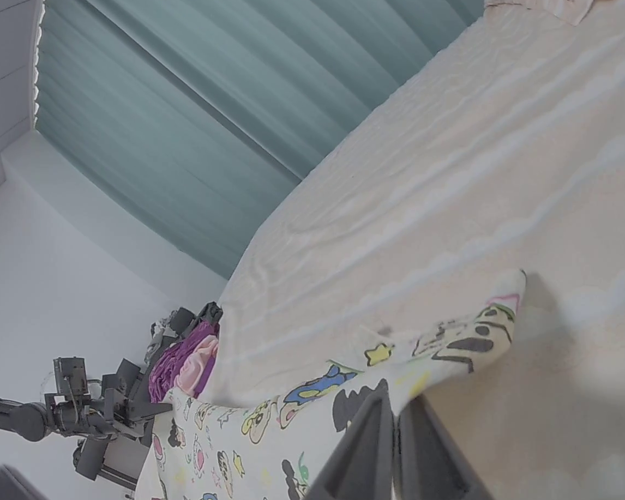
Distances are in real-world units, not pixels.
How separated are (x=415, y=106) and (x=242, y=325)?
606 millimetres

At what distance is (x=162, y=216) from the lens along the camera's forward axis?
7.950 feet

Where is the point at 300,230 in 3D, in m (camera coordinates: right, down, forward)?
(-0.030, -0.045, 0.683)

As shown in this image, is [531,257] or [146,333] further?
[146,333]

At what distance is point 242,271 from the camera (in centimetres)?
114.7

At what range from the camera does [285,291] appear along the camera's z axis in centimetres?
48.6

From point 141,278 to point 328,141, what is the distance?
2.073 m

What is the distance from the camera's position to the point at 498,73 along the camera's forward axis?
0.286 metres

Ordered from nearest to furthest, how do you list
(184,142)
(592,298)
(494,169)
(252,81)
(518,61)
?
(592,298), (494,169), (518,61), (252,81), (184,142)

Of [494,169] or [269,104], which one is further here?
[269,104]

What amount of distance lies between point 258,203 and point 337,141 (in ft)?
2.527

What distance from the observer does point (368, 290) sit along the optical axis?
261 mm

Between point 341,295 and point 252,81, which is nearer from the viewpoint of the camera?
point 341,295

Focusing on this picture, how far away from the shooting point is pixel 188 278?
2.702 m

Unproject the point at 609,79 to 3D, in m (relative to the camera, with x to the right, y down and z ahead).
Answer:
(0.216, -0.136, 0.115)

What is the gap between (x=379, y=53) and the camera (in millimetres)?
1109

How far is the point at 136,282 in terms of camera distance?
8.087 feet

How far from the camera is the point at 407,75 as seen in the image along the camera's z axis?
3.735 ft

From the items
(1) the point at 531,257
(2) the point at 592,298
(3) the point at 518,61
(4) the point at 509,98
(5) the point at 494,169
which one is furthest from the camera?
(3) the point at 518,61

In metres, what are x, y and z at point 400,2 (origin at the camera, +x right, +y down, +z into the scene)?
(0.310, -1.067, 0.924)

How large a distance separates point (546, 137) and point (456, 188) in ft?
0.295

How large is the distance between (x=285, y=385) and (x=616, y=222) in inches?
12.60

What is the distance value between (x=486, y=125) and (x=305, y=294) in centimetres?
31.2
